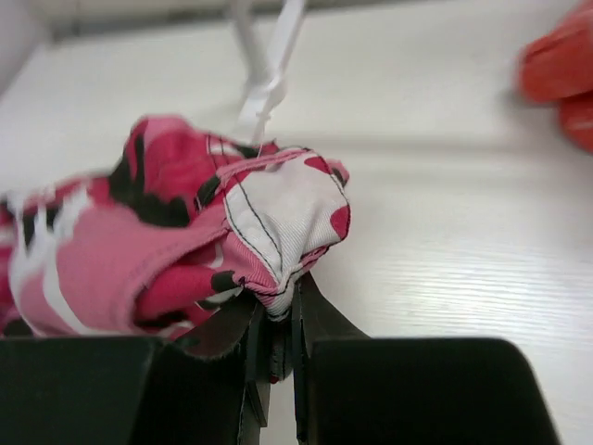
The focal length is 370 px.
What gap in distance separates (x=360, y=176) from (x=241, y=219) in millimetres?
334

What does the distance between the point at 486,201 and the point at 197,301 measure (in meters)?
0.34

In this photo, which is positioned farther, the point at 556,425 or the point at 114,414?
the point at 556,425

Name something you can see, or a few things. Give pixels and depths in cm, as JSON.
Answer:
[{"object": "cloth", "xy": [278, 222], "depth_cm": 10.8}]

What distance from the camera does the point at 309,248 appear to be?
110 mm

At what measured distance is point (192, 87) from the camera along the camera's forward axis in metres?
0.60

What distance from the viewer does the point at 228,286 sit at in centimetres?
11.1

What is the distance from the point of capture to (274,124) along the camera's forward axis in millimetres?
508

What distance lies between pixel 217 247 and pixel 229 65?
1.844 ft

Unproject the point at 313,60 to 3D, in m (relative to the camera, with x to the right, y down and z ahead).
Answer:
(0.023, -0.250, 0.554)

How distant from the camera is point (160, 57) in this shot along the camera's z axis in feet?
2.20

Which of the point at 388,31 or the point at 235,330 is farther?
the point at 388,31

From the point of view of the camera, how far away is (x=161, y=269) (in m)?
0.13

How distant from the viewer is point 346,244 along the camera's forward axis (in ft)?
1.28

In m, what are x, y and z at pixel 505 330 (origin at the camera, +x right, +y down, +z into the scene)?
(0.179, 0.091, 0.313)

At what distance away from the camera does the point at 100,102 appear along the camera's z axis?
653mm

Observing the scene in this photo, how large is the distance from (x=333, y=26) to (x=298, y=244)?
1.908ft

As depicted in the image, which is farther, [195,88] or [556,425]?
[195,88]
